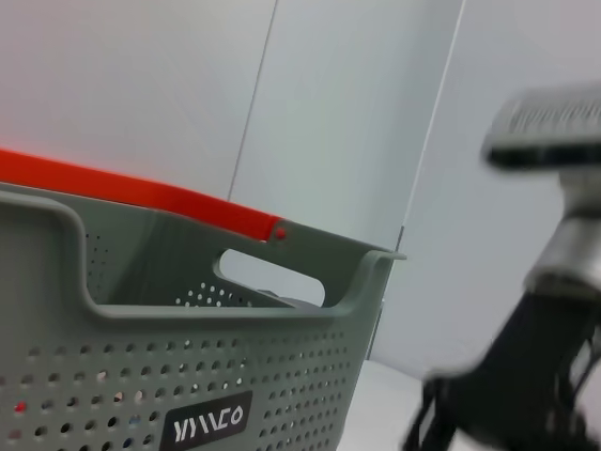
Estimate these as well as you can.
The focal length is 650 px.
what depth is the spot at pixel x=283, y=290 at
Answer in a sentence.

The spot at pixel x=283, y=290 sits 0.792 meters from the camera.

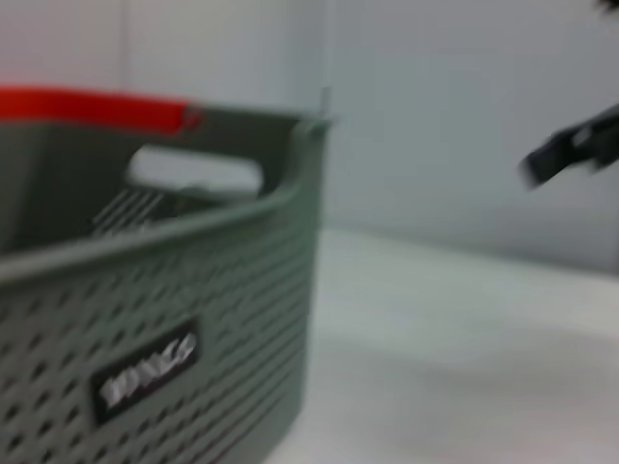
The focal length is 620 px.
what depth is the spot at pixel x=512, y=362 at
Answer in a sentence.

The spot at pixel x=512, y=362 sits 0.494 meters from the camera.

